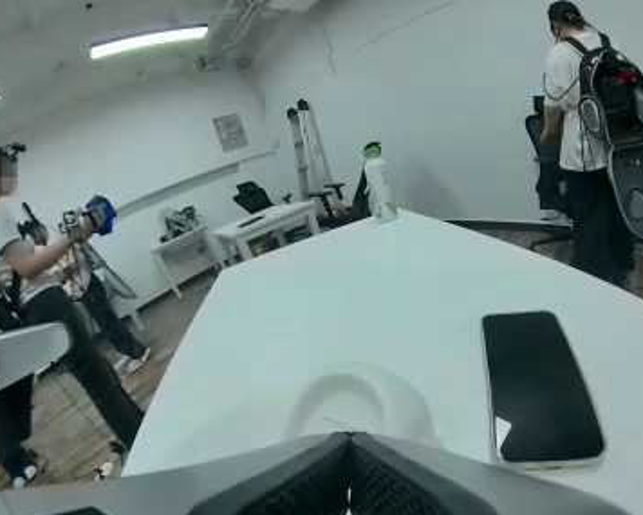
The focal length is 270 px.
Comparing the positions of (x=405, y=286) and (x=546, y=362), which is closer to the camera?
(x=546, y=362)

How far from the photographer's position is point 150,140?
3576 mm

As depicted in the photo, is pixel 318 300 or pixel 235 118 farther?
pixel 235 118

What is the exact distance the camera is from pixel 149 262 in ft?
12.094

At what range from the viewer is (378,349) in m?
0.305

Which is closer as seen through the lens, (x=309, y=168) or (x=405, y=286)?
(x=405, y=286)

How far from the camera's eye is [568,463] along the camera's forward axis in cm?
10.6

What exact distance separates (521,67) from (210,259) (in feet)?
14.811

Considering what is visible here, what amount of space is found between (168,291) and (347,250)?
4.070m

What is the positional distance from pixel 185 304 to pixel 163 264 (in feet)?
2.402

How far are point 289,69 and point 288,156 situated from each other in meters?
1.377

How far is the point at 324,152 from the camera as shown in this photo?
3915mm

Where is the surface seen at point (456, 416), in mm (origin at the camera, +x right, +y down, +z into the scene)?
(114, 134, 190)

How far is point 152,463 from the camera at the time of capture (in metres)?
0.230

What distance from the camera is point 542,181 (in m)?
1.601

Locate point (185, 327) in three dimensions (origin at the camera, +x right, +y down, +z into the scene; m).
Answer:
(-1.429, 0.698, 2.643)

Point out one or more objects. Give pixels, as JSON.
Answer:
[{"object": "dish", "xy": [362, 402]}]

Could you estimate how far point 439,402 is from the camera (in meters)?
0.210
